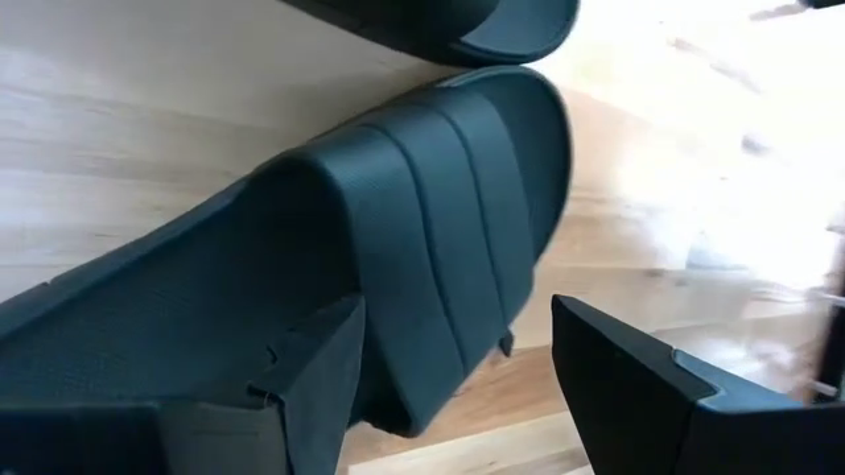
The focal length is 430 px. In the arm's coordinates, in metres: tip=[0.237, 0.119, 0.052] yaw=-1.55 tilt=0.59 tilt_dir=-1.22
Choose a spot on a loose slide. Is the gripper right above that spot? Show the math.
Loose slide: pixel (436, 238)
Where the gripper would land: (428, 298)
Error right in the image ≈ 0.002 m
Error up in the image ≈ 0.018 m
Image right, in the arm's axes = (cos(yaw), sin(yaw)) = (cos(-1.55), sin(-1.55)) = (0.021, -1.000)
Image up, in the arm's axes = (-sin(yaw), cos(yaw)) = (1.000, 0.021)
Move = error right × image right + error up × image up = 0.002 × (0.021, -1.000) + 0.018 × (1.000, 0.021) = (0.018, -0.002) m
New position = tip + move = (0.237, 0.119) + (0.018, -0.002) = (0.255, 0.117) m
Distance to move = √(0.018² + (-0.002)²) = 0.018 m
Lined up (within 0.02 m)? 0.018 < 0.02, so yes
